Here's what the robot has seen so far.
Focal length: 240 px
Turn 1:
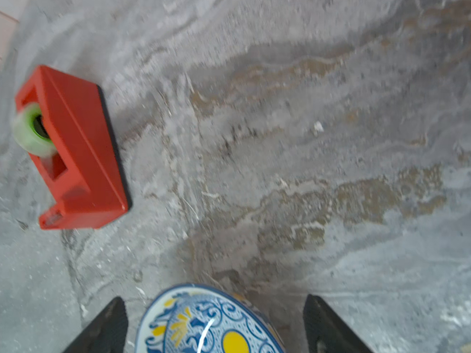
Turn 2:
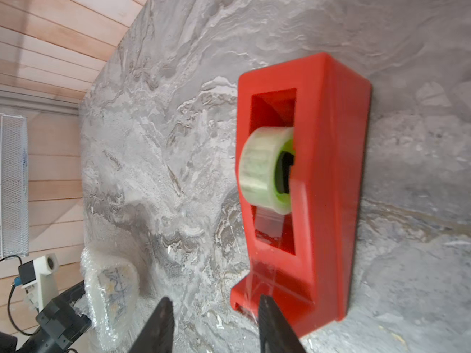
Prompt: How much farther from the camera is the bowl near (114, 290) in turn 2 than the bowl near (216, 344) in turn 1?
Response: 125 millimeters

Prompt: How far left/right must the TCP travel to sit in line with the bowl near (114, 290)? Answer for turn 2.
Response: 144 millimeters left

